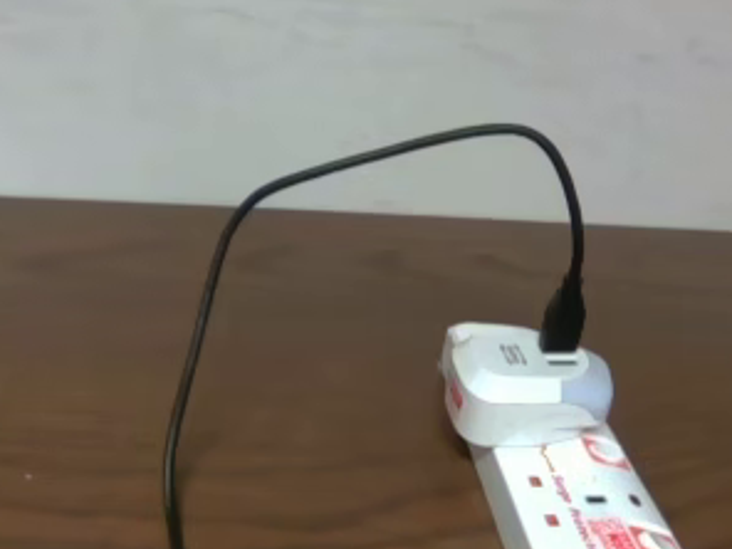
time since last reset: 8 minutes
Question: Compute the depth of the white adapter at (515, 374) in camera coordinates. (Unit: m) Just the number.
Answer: 0.343

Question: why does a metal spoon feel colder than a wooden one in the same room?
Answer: metal conducts heat away from your hand faster than wood does.

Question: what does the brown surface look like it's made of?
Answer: wood, or something wood-look

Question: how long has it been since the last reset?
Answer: 8 minutes

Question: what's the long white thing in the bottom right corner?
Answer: a power strip

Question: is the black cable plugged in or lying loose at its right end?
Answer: plugged in

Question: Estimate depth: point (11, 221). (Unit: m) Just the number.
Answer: 0.558

